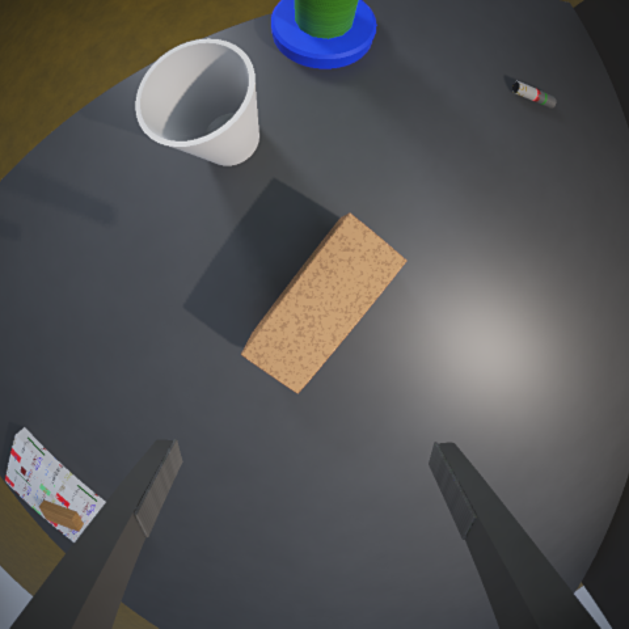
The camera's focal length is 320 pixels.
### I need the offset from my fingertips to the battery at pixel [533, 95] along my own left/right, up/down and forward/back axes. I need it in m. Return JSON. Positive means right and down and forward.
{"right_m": 0.221, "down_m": -0.225, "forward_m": 0.171}

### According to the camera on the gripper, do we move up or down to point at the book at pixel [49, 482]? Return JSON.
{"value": "down"}

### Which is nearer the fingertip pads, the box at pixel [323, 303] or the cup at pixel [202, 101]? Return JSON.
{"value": "box"}

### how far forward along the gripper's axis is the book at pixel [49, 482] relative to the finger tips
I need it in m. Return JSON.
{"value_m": 0.137}

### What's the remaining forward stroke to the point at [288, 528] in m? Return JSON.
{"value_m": 0.162}

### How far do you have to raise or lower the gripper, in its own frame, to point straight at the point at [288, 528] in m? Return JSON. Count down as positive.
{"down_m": 0.264}

